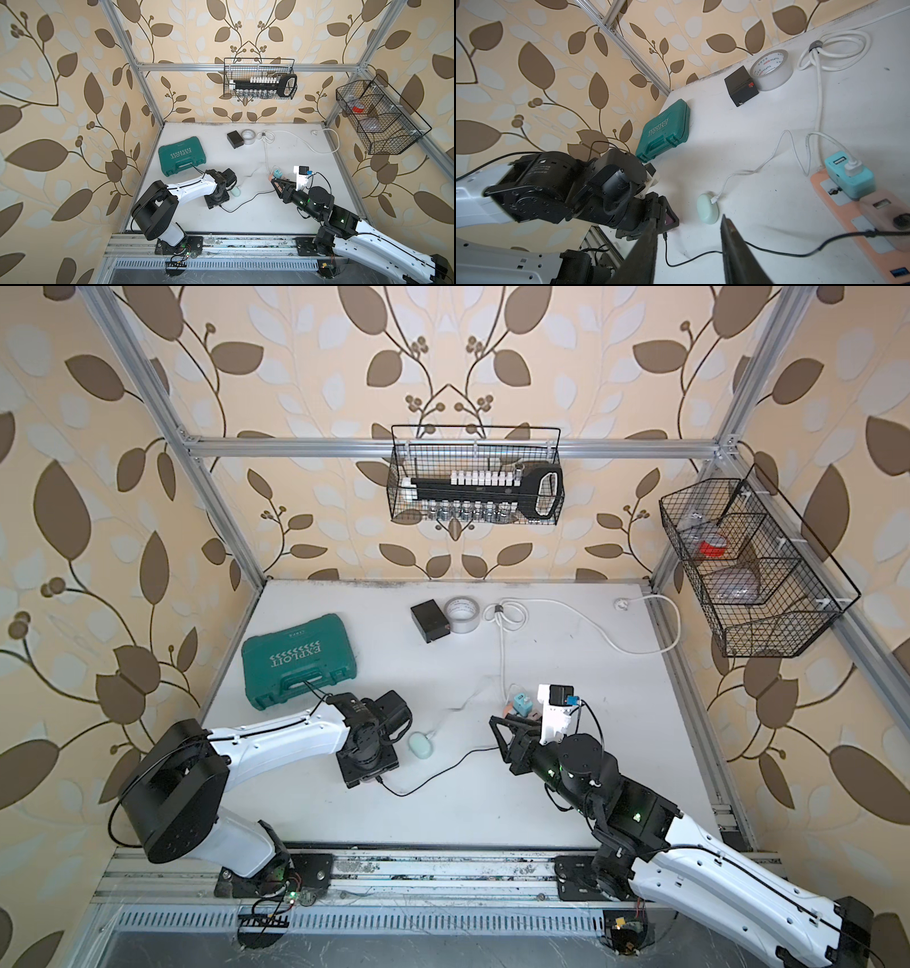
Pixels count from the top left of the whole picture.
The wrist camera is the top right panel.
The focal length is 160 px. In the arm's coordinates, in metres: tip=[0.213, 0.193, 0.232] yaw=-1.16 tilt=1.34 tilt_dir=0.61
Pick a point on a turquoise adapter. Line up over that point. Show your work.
Turquoise adapter: pixel (852, 179)
Where the gripper would land: (795, 278)
Error right in the picture ≈ 0.110 m
Error up in the picture ≈ 0.069 m
Picture right, in the arm's axes = (cos(yaw), sin(yaw)) = (cos(-1.16), sin(-1.16)) = (0.399, -0.917)
Picture up, in the arm's axes = (-sin(yaw), cos(yaw)) = (0.917, 0.399)
Move = error right × picture right + error up × picture up = 0.110 × (0.399, -0.917) + 0.069 × (0.917, 0.399) = (0.107, -0.073) m
Target = tip + move = (0.213, 0.193) + (0.107, -0.073) = (0.320, 0.120) m
Length of the move = √(0.107² + (-0.073)²) = 0.130 m
Already lined up (within 0.02 m)? 0.130 ≥ 0.02, so no
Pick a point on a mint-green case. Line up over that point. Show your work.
Mint-green case: pixel (707, 208)
Where the gripper would land: (795, 278)
Error right in the picture ≈ -0.115 m
Error up in the picture ≈ 0.113 m
Picture right, in the arm's axes = (cos(yaw), sin(yaw)) = (cos(-1.16), sin(-1.16)) = (0.399, -0.917)
Picture up, in the arm's axes = (-sin(yaw), cos(yaw)) = (0.917, 0.399)
Move = error right × picture right + error up × picture up = -0.115 × (0.399, -0.917) + 0.113 × (0.917, 0.399) = (0.058, 0.151) m
Target = tip + move = (0.213, 0.193) + (0.058, 0.151) = (0.271, 0.344) m
Length of the move = √(0.058² + 0.151²) = 0.162 m
Already lined up (within 0.02 m)? 0.162 ≥ 0.02, so no
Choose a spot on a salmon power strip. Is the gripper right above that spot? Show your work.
Salmon power strip: pixel (846, 216)
Where the gripper would land: (795, 278)
Error right in the picture ≈ 0.088 m
Error up in the picture ≈ 0.049 m
Picture right, in the arm's axes = (cos(yaw), sin(yaw)) = (cos(-1.16), sin(-1.16)) = (0.399, -0.917)
Picture up, in the arm's axes = (-sin(yaw), cos(yaw)) = (0.917, 0.399)
Move = error right × picture right + error up × picture up = 0.088 × (0.399, -0.917) + 0.049 × (0.917, 0.399) = (0.080, -0.061) m
Target = tip + move = (0.213, 0.193) + (0.080, -0.061) = (0.293, 0.132) m
Length of the move = √(0.080² + (-0.061)²) = 0.101 m
Lined up (within 0.02 m)? 0.101 ≥ 0.02, so no
